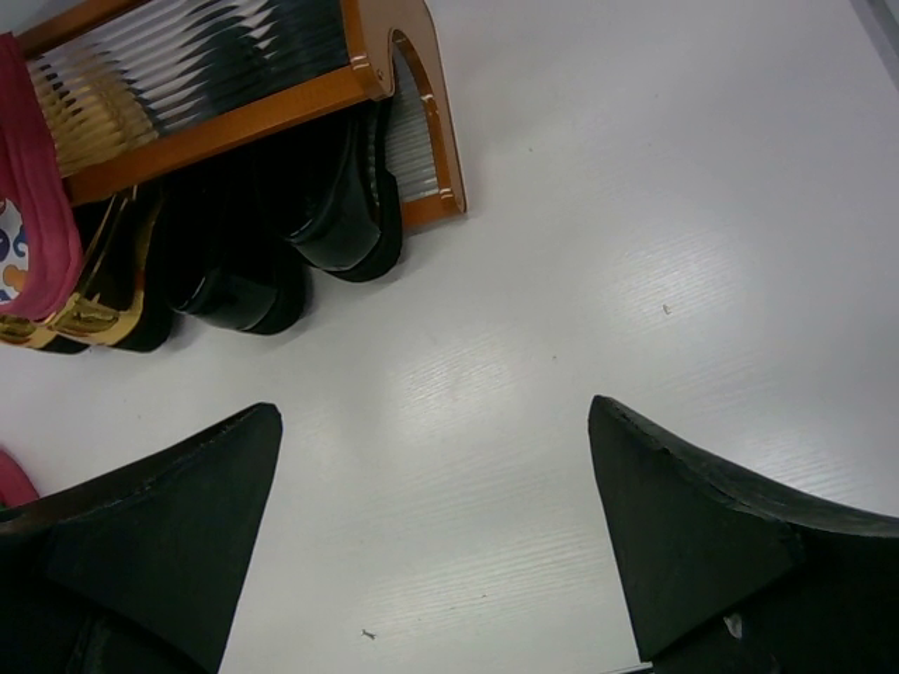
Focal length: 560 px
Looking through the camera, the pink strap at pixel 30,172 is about 36.0 centimeters away.
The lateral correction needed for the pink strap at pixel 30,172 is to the left.
